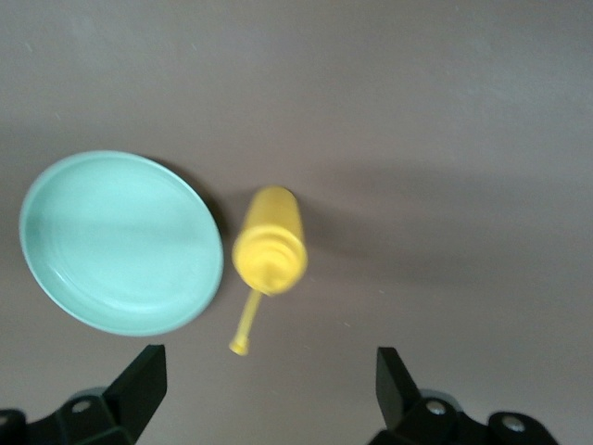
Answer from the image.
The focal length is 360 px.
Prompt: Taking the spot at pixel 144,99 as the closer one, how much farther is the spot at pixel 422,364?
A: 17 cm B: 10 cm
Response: B

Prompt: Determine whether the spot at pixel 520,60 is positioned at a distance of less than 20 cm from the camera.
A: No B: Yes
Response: A

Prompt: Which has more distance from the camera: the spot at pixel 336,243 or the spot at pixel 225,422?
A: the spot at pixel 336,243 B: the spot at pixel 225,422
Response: B

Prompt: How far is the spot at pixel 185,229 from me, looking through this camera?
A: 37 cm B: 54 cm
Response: A

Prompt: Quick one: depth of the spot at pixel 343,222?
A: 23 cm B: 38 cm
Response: B

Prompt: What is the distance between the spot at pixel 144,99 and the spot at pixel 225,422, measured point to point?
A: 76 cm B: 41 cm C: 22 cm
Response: B

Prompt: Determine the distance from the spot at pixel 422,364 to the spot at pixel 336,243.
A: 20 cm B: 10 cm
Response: A

